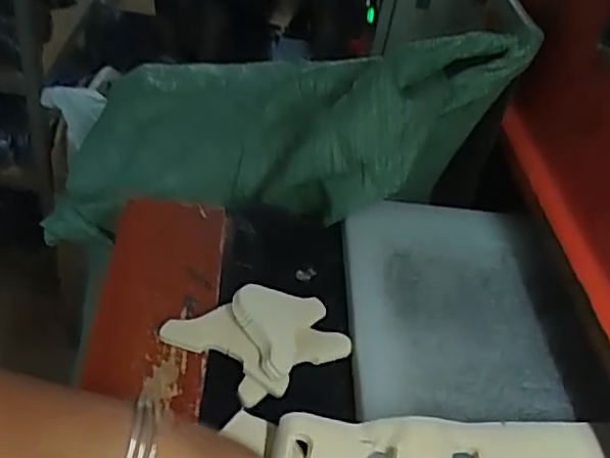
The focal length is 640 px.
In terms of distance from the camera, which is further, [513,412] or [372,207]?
[372,207]

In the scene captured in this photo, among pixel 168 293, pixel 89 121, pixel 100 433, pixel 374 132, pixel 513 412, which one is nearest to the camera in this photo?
pixel 100 433

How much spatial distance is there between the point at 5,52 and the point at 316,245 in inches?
36.71

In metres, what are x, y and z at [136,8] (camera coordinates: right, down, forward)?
(-0.626, -0.817, 2.361)

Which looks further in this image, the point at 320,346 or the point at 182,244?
the point at 182,244

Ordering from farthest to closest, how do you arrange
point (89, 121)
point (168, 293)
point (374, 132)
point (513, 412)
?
point (89, 121) → point (374, 132) → point (168, 293) → point (513, 412)

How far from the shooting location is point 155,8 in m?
2.29

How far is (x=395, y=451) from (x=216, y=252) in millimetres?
285

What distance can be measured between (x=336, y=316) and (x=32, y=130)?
1.05 meters

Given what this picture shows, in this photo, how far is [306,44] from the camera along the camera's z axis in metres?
2.18

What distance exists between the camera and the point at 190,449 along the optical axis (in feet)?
1.26

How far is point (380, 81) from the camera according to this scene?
2.289ft

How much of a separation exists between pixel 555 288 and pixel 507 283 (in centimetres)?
6.0

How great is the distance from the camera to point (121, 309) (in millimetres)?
597

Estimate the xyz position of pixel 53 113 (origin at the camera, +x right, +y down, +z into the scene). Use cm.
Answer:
(-53.7, -24.5, 135.8)

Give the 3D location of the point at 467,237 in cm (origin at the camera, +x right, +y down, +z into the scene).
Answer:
(18.2, 1.0, 71.3)

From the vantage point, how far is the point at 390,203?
28.79 inches

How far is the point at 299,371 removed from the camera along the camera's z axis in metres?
0.61

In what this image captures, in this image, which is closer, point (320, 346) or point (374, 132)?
point (320, 346)

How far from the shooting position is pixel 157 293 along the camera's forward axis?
618 mm

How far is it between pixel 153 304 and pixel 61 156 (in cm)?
93.7

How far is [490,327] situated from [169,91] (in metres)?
0.56

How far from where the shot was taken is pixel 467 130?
752mm
